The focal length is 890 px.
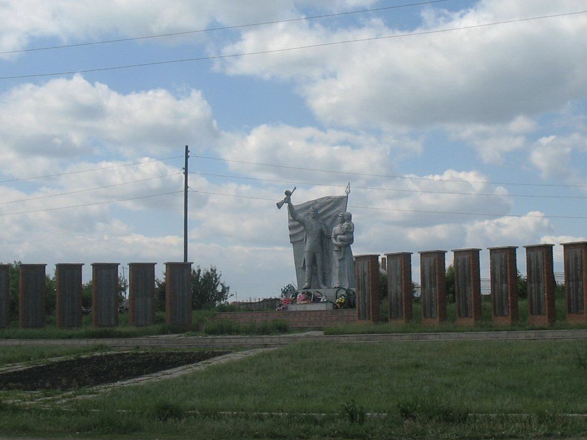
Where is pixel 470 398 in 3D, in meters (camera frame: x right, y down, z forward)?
(2.51, 2.54, 12.48)

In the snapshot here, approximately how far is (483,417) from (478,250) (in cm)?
1916

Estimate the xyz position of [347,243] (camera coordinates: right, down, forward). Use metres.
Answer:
(2.47, 1.05, 39.96)

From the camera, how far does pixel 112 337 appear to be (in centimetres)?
2956

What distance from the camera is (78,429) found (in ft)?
37.8

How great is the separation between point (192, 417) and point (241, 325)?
19151 mm

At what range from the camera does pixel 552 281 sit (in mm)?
28049

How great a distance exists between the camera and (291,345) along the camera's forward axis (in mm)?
22118

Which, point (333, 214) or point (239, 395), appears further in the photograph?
point (333, 214)

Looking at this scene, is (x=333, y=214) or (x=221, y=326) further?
(x=333, y=214)

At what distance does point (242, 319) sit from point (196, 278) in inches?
950

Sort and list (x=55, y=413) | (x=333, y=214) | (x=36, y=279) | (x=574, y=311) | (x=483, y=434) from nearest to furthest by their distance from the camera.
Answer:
(x=483, y=434) → (x=55, y=413) → (x=574, y=311) → (x=36, y=279) → (x=333, y=214)

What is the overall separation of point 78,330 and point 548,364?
64.7ft

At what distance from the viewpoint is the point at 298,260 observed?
41.6 meters

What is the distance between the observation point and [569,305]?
28195mm

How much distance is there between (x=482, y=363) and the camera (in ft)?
53.5

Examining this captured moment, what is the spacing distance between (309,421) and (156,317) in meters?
25.7

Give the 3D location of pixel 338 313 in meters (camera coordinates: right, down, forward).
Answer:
(1.79, 3.73, 35.35)

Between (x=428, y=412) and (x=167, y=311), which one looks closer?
(x=428, y=412)

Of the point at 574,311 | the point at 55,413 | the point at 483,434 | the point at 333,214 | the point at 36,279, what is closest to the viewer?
the point at 483,434

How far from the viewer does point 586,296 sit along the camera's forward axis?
27495 mm

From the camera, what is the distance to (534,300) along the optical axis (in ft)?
93.6

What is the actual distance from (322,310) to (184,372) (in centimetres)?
1952
